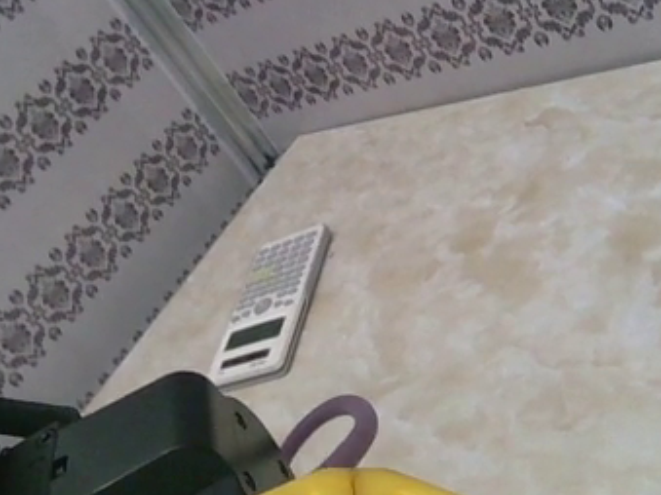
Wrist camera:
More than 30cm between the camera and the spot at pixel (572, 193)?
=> yes
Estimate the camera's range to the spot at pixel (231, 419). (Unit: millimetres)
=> about 232mm
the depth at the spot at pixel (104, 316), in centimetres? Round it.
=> about 85cm
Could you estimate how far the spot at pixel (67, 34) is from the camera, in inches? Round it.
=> about 33in
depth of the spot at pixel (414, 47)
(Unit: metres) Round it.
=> about 0.75m
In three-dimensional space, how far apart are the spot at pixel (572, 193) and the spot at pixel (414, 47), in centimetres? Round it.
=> about 27cm
